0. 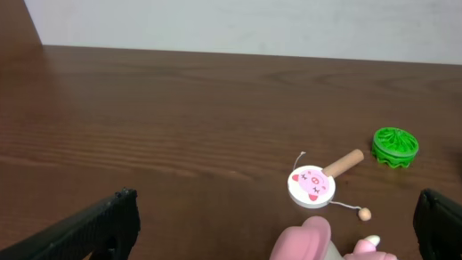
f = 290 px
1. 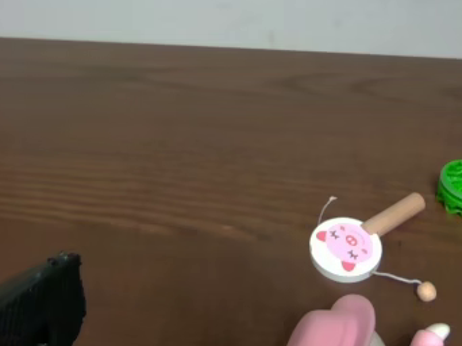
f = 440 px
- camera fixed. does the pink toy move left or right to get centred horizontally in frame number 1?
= left
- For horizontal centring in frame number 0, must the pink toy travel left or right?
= left
